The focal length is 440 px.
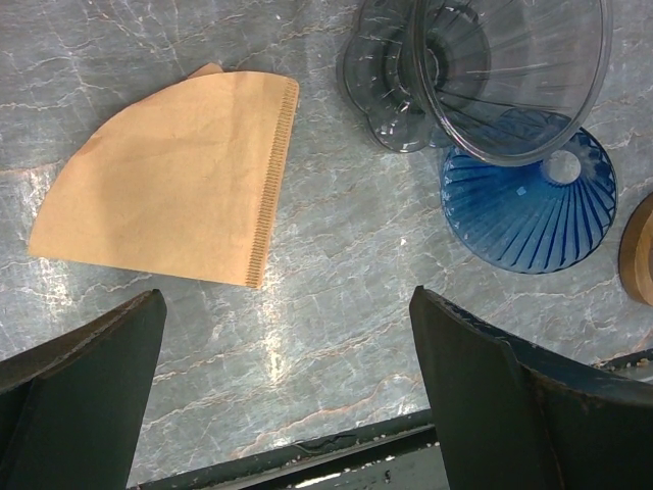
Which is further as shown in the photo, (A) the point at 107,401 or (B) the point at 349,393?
(B) the point at 349,393

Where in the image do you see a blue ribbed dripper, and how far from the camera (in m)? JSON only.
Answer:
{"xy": [532, 205], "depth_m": 0.299}

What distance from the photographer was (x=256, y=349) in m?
0.257

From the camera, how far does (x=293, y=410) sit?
275 mm

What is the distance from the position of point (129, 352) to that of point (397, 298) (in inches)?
8.02

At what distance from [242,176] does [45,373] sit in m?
0.167

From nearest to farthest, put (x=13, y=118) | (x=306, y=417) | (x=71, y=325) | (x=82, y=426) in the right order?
(x=82, y=426) < (x=13, y=118) < (x=71, y=325) < (x=306, y=417)

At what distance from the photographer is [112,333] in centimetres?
10.1

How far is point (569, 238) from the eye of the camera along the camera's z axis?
0.862 feet

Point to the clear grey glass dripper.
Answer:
[506, 71]

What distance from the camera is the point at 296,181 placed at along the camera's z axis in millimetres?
248

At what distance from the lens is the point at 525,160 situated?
20.4 centimetres

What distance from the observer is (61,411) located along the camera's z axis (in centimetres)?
7.8

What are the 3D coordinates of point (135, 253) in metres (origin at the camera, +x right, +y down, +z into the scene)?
(-0.097, 0.004, 0.217)

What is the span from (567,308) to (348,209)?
21.0cm

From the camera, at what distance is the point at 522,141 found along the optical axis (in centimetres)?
21.3

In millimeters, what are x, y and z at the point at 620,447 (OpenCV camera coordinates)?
(38, 26, 59)

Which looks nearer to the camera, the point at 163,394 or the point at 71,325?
the point at 71,325

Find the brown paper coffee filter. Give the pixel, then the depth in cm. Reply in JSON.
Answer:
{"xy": [169, 194], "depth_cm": 21.7}

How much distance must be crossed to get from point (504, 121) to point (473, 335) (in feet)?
0.514
